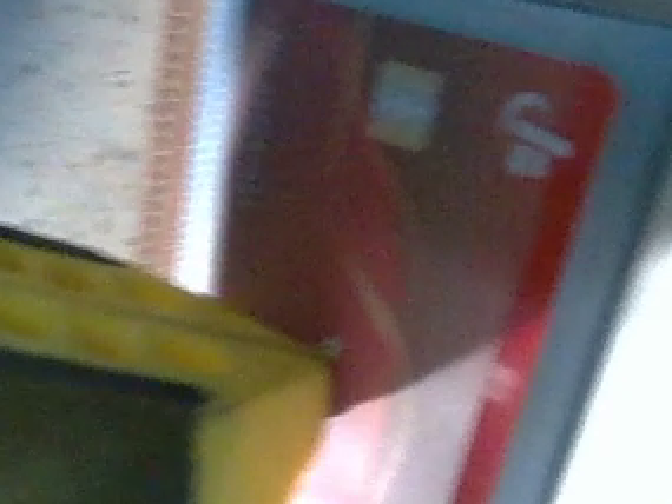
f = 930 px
Tell me the distance between point (3,208) and point (578,234). (Unit: mm)
roughly 125 millimeters
Please verify whether the lens is less than 64 millimeters from point (512,288). (Y/N)
N
Tell me: point (324,500) or point (3,208), which is nearer the camera?
Point (324,500) is closer to the camera.
What's the range from the camera to point (578,234), in mm?
The camera is 120 millimeters from point (578,234).
